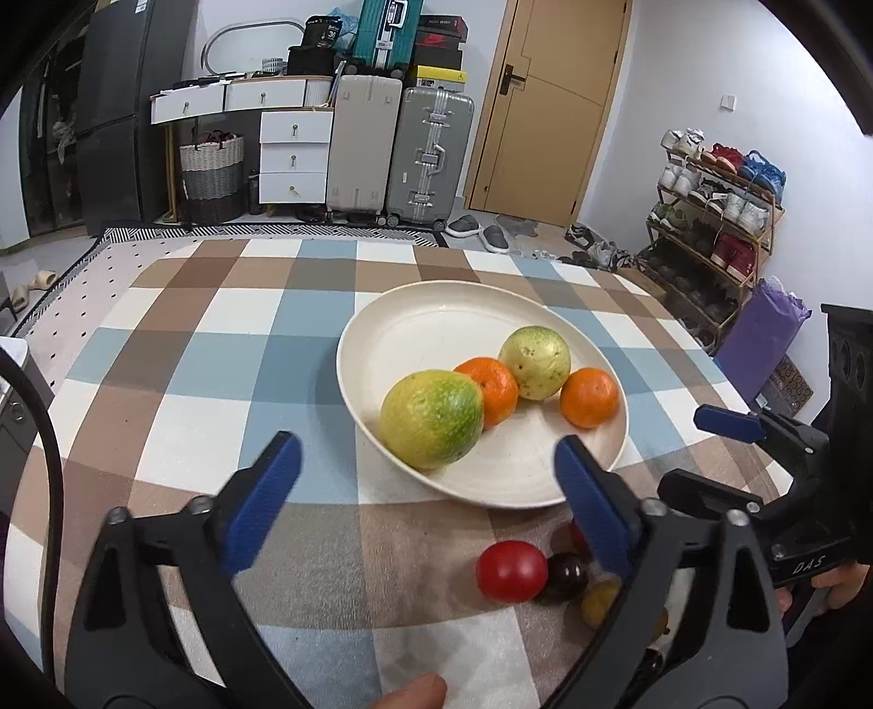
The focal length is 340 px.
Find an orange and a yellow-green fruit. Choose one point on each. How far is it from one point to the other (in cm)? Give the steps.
Orange: at (498, 385), depth: about 18.2 cm
Yellow-green fruit: at (534, 353), depth: about 19.4 cm
Difference in the image plane: about 3.1 cm
Depth difference = 19.4 - 18.2 = 1.2 cm
Straight-line distance = sqrt(difference in the image plane^2 + depth difference^2) = sqrt(3.1^2 + 1.2^2) = 3.3 cm
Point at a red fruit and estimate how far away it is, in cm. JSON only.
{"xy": [510, 569], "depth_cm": 11.1}
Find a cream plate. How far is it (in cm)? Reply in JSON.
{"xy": [431, 323], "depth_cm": 26.5}
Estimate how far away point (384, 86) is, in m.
1.178
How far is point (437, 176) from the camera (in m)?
1.481
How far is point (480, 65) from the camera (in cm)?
149.6
